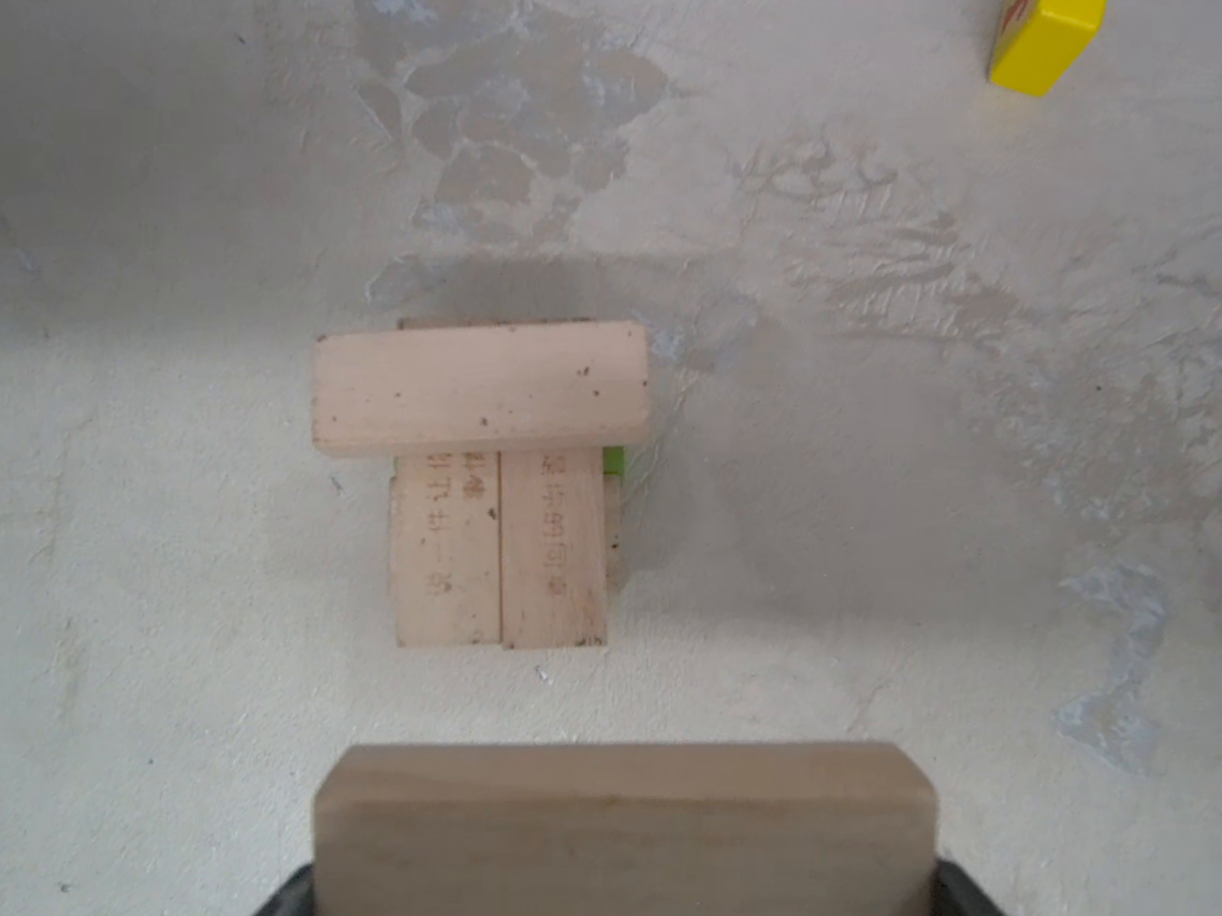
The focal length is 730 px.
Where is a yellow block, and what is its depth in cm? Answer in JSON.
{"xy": [1056, 5], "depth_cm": 20.8}
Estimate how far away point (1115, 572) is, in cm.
21.9
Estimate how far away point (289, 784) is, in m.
0.206
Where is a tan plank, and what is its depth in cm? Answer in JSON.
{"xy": [554, 524], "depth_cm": 17.1}
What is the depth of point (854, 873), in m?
0.087
